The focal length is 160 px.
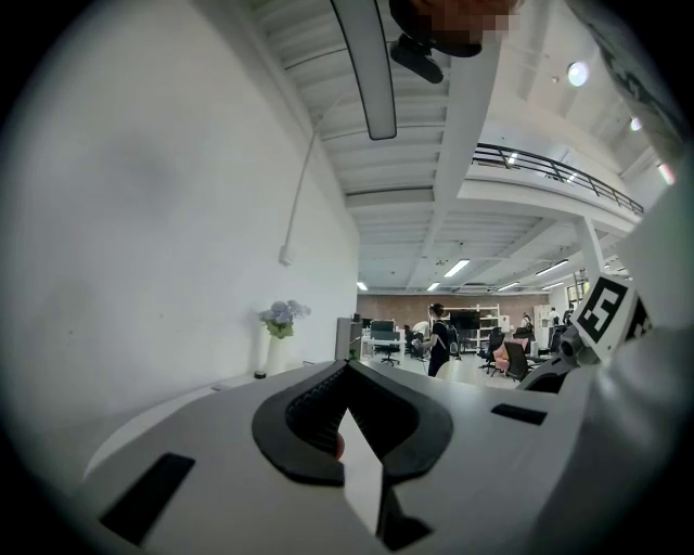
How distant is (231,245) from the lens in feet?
1.730

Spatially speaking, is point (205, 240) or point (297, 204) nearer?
point (205, 240)

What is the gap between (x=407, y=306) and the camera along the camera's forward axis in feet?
15.473

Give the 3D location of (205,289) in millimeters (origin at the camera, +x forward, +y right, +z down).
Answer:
(431, -450, 33)

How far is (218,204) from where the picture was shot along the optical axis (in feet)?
1.498

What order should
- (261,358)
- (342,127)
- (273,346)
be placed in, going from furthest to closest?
(342,127), (261,358), (273,346)

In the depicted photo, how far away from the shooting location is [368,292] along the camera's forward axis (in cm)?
473.6

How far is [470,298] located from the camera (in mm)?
4528

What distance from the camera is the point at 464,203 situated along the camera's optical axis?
5.423 ft

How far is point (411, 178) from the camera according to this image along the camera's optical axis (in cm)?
163.5

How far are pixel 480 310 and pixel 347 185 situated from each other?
17.942 feet

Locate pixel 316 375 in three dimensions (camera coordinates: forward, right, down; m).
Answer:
(0.086, -0.017, 0.056)

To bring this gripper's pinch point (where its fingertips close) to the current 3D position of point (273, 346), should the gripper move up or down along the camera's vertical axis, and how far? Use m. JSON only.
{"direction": "down", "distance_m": 0.199}

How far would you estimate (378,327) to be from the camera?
3994mm

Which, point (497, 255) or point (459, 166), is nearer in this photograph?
point (459, 166)

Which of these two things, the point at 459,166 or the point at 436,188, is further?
the point at 436,188

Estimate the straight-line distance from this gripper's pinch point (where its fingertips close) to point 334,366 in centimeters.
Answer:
2.0

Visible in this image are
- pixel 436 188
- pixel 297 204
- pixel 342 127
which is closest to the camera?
pixel 297 204

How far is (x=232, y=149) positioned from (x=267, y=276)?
0.570 metres

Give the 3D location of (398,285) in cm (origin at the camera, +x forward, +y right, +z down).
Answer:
(476.5, 157.4, 17.9)

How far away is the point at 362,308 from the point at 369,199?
12.011ft

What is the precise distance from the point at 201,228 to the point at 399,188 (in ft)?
6.702

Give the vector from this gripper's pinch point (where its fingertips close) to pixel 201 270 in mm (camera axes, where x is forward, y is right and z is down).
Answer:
(306, -463, -83)

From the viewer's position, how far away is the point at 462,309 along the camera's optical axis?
4.498 m

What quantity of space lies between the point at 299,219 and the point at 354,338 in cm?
139.4

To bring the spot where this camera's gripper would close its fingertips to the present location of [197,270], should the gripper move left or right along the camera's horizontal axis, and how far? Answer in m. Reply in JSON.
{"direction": "left", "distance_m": 0.466}

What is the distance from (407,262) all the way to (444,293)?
181.1 centimetres
